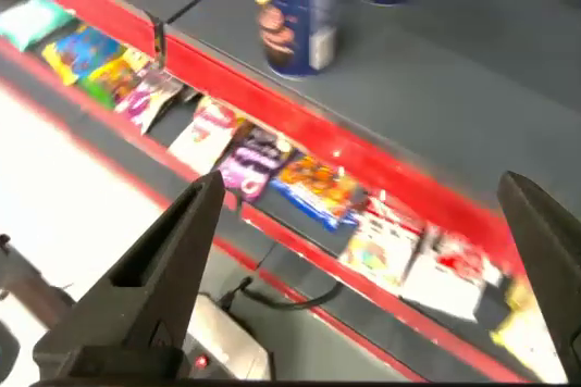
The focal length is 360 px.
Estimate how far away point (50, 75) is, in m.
0.893
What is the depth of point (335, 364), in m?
1.072
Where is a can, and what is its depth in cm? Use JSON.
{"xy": [297, 22], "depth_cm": 28.6}
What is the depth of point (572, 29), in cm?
39.2
